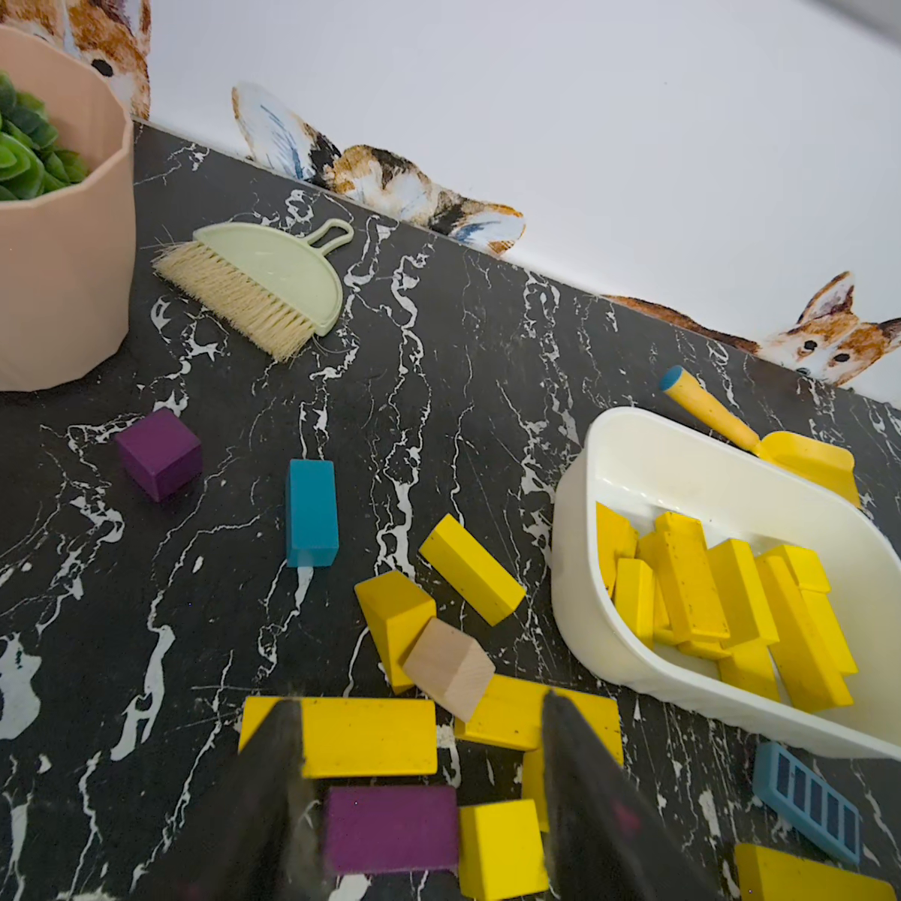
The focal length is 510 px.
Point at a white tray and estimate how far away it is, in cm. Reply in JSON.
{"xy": [649, 467], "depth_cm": 36.2}
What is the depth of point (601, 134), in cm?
44.9
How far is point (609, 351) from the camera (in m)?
0.48
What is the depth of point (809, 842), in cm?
28.7
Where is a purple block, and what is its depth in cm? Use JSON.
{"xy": [393, 827], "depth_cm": 21.6}
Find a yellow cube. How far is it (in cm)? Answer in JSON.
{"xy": [504, 865], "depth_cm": 20.9}
